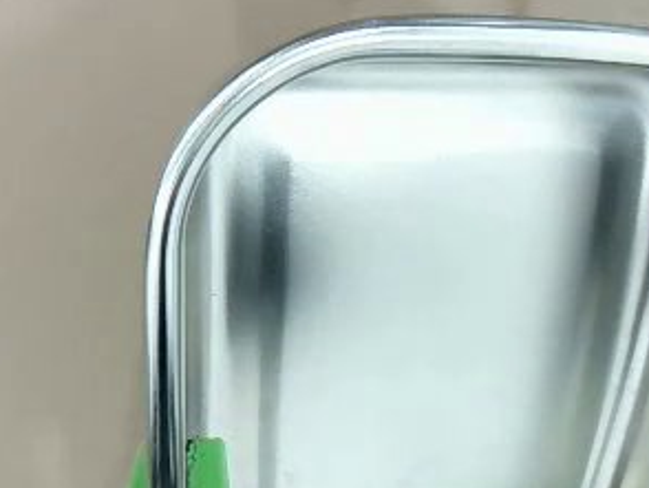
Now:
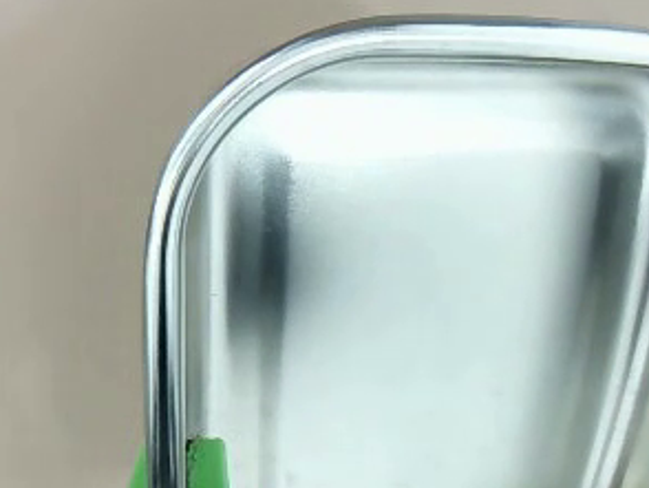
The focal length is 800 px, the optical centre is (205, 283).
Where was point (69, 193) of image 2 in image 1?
[46, 361]
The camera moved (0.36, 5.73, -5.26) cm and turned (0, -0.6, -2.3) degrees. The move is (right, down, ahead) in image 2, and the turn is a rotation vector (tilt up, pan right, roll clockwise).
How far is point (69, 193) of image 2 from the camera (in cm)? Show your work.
In image 1: (46, 361)
Lens distortion: small
With the camera's turn undone = (46, 361) rotated by (0, 0.6, 2.3) degrees = (52, 355)
Shift in y = 355 - 193 = 162 px
Pixels from centre = 355 - 283 = 72 px
Depth = (focal length × move down - pixels from centre × move ahead) / shift = (800 × 5.73 - 72 × (-5.26)) / 162 = (4584 - (-378.72)) / 162 = 4962.72 / 162 = 30.6 cm
